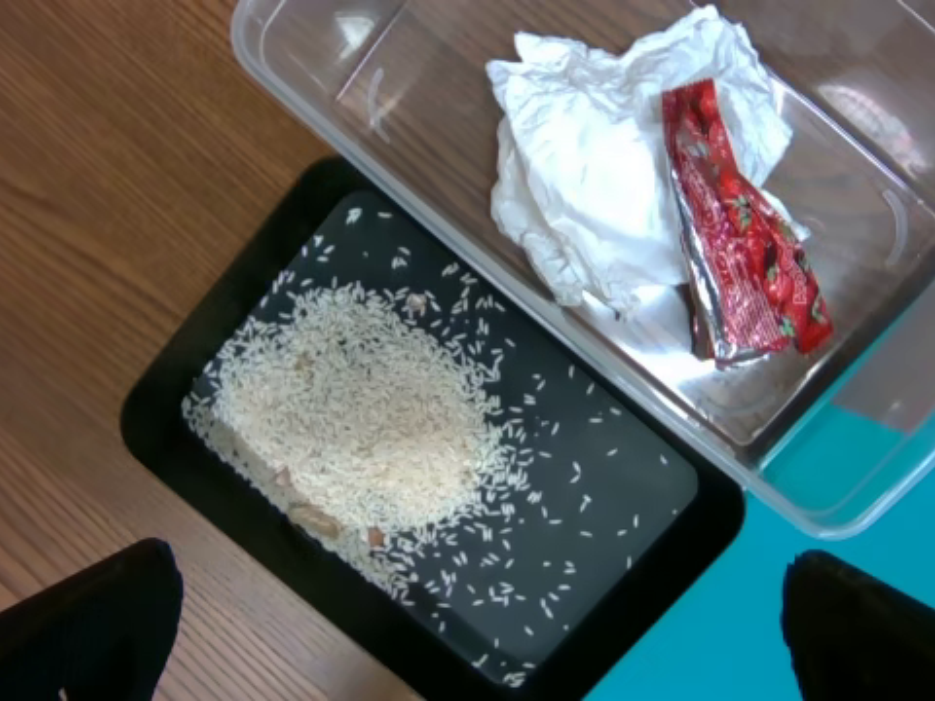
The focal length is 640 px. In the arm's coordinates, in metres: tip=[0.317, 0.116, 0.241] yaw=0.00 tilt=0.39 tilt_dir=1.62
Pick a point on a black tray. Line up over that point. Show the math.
Black tray: at (162, 413)
Going straight down, the gripper lands at: (494, 385)
Offset right in the image: about -0.180 m
Offset up in the image: about -0.017 m
Image right, in the arm's axes = (cos(yaw), sin(yaw)) = (cos(0.00), sin(0.00)) = (1.000, 0.000)
Image up, in the arm's axes = (-sin(yaw), cos(yaw)) = (0.000, 1.000)
Move = offset right * image right + offset up * image up = -0.180 * (1.000, 0.000) + (-0.017) * (0.000, 1.000) = (-0.180, -0.017) m
New position = tip + move = (0.317, 0.116) + (-0.180, -0.017) = (0.137, 0.099) m
Length of the move = sqrt((-0.180)^2 + (-0.017)^2) = 0.181 m
Already lined up (within 0.02 m)? 0.181 >= 0.02, so no
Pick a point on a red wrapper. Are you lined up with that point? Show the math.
Red wrapper: at (747, 232)
Going straight down, the gripper lands at: (494, 385)
Offset right in the image: about 0.113 m
Offset up in the image: about 0.077 m
Image right, in the arm's axes = (cos(yaw), sin(yaw)) = (cos(0.00), sin(0.00)) = (1.000, 0.000)
Image up, in the arm's axes = (-sin(yaw), cos(yaw)) = (0.000, 1.000)
Move = offset right * image right + offset up * image up = 0.113 * (1.000, 0.000) + 0.077 * (0.000, 1.000) = (0.113, 0.077) m
New position = tip + move = (0.317, 0.116) + (0.113, 0.077) = (0.430, 0.193) m
Length of the move = sqrt(0.113^2 + 0.077^2) = 0.137 m
Lined up (within 0.02 m)? 0.137 >= 0.02, so no
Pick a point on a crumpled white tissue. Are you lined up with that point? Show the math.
Crumpled white tissue: at (600, 176)
Going straight down, the gripper lands at: (494, 385)
Offset right in the image: about 0.049 m
Offset up in the image: about 0.105 m
Image right, in the arm's axes = (cos(yaw), sin(yaw)) = (cos(0.00), sin(0.00)) = (1.000, 0.000)
Image up, in the arm's axes = (-sin(yaw), cos(yaw)) = (0.000, 1.000)
Move = offset right * image right + offset up * image up = 0.049 * (1.000, 0.000) + 0.105 * (0.000, 1.000) = (0.049, 0.105) m
New position = tip + move = (0.317, 0.116) + (0.049, 0.105) = (0.366, 0.221) m
Length of the move = sqrt(0.049^2 + 0.105^2) = 0.116 m
Lined up (within 0.02 m)? 0.116 >= 0.02, so no
